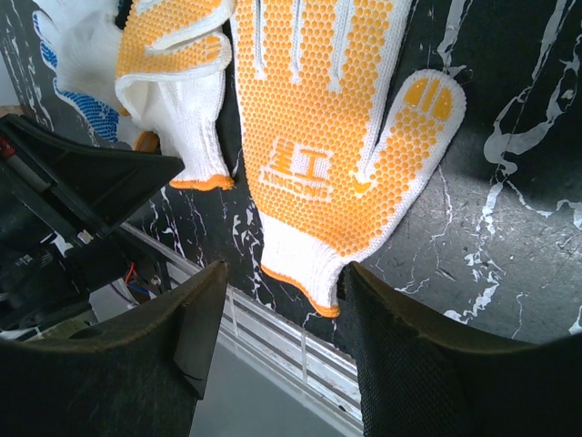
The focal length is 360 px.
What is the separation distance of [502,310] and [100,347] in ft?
0.618

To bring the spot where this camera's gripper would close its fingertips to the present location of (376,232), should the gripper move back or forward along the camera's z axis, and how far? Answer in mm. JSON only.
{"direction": "forward", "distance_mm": 48}

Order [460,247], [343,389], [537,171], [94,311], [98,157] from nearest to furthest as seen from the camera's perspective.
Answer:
[537,171] → [460,247] → [98,157] → [343,389] → [94,311]

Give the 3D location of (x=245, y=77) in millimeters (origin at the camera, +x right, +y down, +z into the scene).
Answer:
(-29, -90, 222)

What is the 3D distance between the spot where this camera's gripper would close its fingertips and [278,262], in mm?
119

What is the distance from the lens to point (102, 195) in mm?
273

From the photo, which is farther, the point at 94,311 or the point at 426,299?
the point at 94,311

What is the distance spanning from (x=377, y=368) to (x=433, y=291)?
4.81 inches

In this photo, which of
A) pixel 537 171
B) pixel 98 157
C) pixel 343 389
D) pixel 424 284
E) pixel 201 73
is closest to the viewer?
pixel 537 171

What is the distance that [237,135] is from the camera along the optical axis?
0.849 feet

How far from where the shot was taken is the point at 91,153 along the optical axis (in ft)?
0.864

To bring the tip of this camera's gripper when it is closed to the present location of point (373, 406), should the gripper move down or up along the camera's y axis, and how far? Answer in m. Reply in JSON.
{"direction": "down", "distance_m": 0.033}

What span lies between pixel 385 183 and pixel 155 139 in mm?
226

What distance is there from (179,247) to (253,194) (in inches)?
6.75

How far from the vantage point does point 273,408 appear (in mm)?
389

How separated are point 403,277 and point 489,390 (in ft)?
0.556

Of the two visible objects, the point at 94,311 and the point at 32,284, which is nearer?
the point at 32,284

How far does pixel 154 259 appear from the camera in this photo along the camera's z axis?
0.418m

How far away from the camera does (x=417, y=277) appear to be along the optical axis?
0.207m

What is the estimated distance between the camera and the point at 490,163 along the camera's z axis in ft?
0.522

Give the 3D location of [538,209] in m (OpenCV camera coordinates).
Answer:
(0.108, -0.005, 0.154)

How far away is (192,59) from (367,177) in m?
0.139

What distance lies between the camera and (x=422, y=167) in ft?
0.572

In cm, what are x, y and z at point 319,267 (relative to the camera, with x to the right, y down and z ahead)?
(1.8, 2.9, 23.3)

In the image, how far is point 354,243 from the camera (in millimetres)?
208

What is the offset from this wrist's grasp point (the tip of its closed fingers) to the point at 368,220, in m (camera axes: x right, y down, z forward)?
(0.046, -0.020, 0.052)

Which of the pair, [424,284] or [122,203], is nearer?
[424,284]
